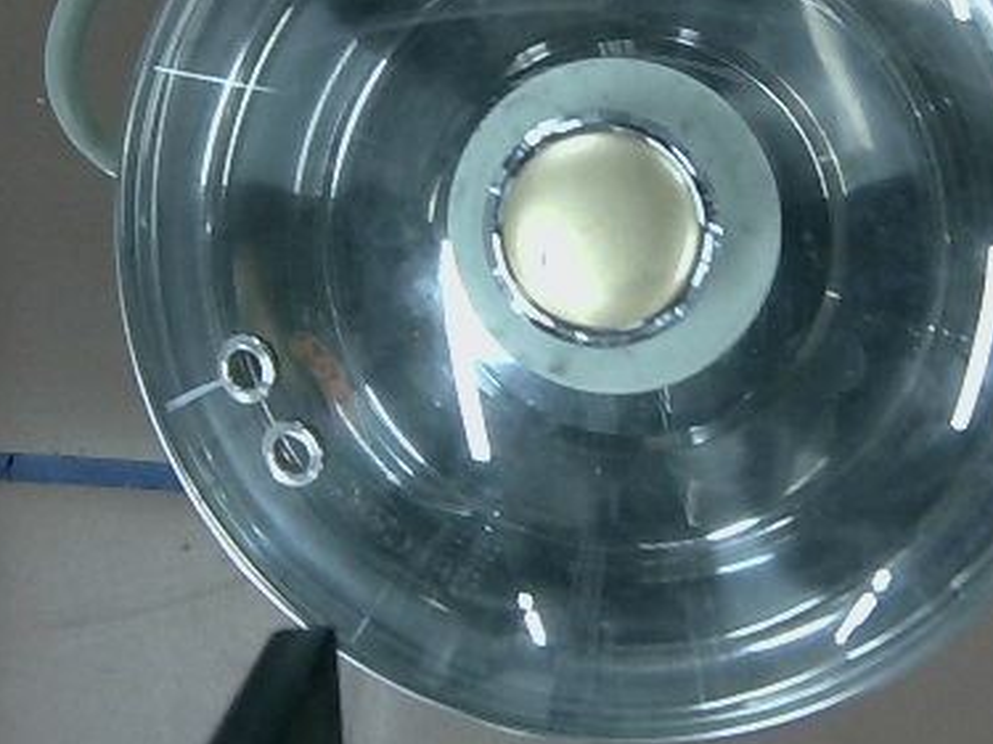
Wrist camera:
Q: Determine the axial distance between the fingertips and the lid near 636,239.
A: 7.6 cm.
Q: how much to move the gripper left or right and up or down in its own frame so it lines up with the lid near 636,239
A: Left: 0.8 cm, up: 4.5 cm.
